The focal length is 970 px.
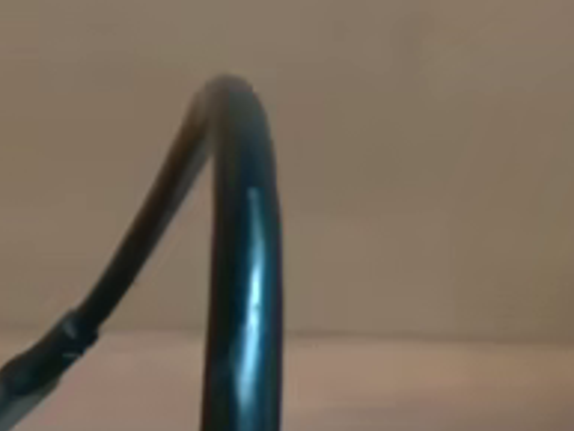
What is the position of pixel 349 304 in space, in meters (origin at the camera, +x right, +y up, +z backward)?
(0.052, -0.077, -0.835)

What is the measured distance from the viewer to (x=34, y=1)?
61.3 cm

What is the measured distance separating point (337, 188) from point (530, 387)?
266 millimetres

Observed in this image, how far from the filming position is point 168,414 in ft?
2.469

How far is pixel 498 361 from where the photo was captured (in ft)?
2.860

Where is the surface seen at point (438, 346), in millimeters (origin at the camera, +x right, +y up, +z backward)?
(134, -117, -870)

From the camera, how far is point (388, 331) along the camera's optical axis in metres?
0.865

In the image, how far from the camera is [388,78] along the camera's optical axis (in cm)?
69.0

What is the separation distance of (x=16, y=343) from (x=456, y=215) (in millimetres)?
372

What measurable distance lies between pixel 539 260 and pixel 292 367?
0.228 meters

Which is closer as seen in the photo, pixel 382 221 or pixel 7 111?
pixel 7 111

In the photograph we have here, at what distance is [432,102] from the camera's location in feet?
2.328

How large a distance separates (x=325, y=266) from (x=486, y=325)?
6.86 inches

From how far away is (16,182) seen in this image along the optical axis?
70.3 cm

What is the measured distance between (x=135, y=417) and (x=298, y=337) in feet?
0.562

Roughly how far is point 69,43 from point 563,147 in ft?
1.242

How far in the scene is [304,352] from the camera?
32.75 inches

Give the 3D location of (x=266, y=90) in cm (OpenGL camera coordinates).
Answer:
(-1.6, 8.7, -68.3)

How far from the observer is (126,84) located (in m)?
0.662

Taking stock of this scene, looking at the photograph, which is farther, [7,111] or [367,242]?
[367,242]
